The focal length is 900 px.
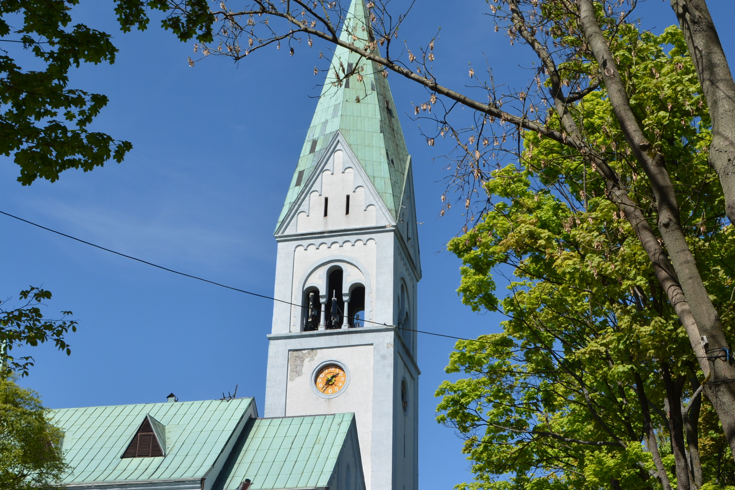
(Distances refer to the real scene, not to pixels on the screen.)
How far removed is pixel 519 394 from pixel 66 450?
2508 cm

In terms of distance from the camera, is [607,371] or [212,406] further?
[212,406]

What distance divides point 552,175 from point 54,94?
28.3 feet

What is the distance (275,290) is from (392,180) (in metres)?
8.21

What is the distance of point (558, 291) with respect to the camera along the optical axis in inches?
577

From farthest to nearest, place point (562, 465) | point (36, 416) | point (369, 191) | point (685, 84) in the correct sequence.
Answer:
point (369, 191), point (36, 416), point (562, 465), point (685, 84)

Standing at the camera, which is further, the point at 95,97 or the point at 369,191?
the point at 369,191

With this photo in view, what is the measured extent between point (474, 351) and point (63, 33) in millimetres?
10561

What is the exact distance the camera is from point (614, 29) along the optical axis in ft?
24.6

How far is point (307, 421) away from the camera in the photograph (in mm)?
37121

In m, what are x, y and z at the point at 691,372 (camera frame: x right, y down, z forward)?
(4.65, 1.84, 12.90)

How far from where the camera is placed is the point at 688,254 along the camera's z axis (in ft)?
19.9

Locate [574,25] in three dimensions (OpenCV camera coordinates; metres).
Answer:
(1.83, -1.94, 7.92)

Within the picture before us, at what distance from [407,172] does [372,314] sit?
9.60 m

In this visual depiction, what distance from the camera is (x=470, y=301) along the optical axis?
54.6 ft

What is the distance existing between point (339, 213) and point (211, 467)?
51.7 feet

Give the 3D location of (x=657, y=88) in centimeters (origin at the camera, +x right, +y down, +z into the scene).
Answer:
(412, -223, 1270)

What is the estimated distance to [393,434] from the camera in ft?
129

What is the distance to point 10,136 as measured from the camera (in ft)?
27.6

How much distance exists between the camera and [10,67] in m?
8.53

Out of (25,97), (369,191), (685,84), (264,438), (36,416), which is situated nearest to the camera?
(25,97)

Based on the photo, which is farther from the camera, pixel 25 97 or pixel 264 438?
pixel 264 438

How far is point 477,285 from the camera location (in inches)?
644
